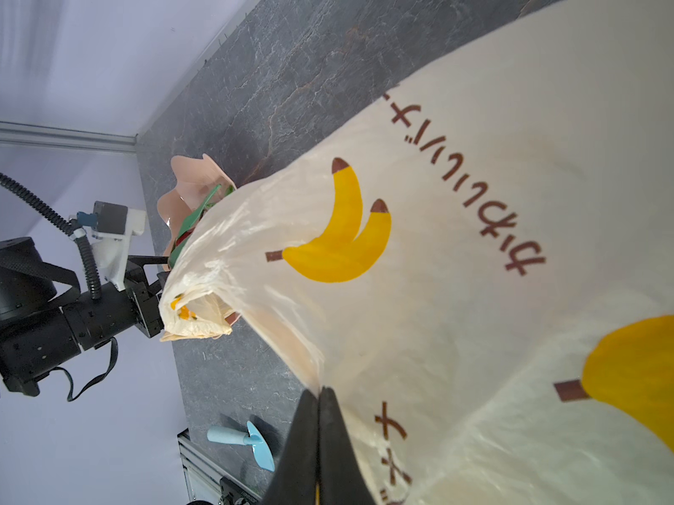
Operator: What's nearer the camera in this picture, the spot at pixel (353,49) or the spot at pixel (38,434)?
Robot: The spot at pixel (353,49)
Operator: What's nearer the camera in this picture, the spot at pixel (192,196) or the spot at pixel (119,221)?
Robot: The spot at pixel (119,221)
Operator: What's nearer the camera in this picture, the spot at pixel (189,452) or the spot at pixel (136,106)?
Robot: The spot at pixel (136,106)
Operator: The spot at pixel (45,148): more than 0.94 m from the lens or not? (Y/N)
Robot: N
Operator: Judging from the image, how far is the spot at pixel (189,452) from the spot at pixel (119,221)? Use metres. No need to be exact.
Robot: 0.66 m
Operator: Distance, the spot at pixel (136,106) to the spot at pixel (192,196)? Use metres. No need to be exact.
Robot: 0.29 m
